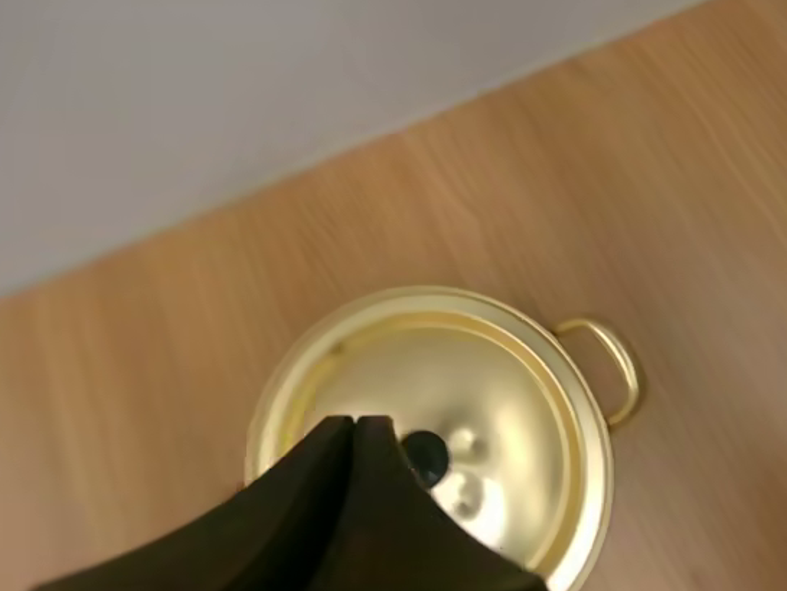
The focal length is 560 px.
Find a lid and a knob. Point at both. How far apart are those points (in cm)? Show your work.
Lid: at (495, 411), depth ≈ 26.7 cm
Knob: at (425, 454), depth ≈ 23.7 cm
Offset across the image ≈ 3.5 cm
Depth offset = 26.7 - 23.7 = 3.0 cm
Straight-line distance = sqrt(offset across the image^2 + depth offset^2) = sqrt(3.5^2 + 3.0^2) = 4.6 cm
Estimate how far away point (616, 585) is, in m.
0.304
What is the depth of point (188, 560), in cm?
6.1
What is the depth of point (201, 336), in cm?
36.5
